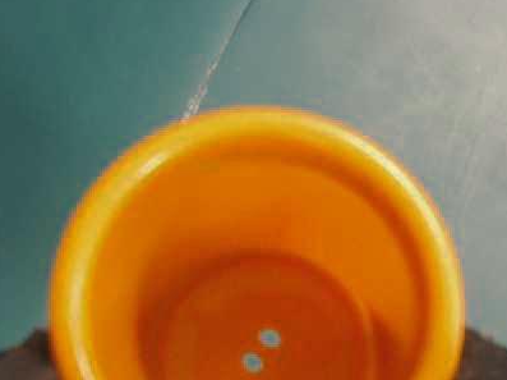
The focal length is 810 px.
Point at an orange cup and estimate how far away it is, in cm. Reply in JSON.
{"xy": [258, 311], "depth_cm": 15.9}
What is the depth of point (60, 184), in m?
0.361
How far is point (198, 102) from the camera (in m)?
0.370
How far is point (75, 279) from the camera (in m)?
0.109
